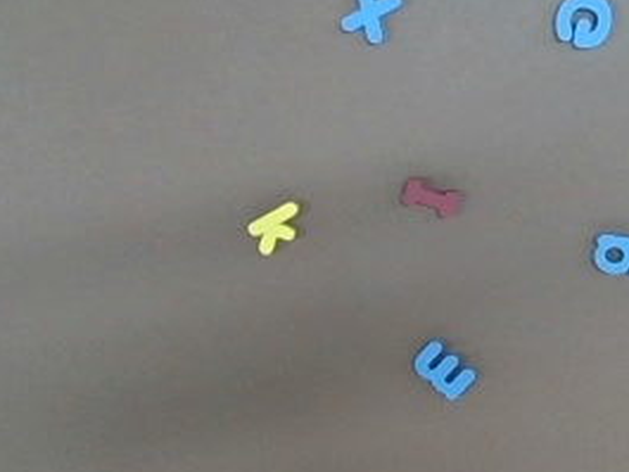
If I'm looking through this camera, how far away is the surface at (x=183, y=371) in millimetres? Its depth is about 604 millimetres.
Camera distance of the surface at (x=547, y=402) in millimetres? 570 millimetres from the camera.
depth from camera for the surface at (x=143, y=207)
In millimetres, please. 587 millimetres, roughly.
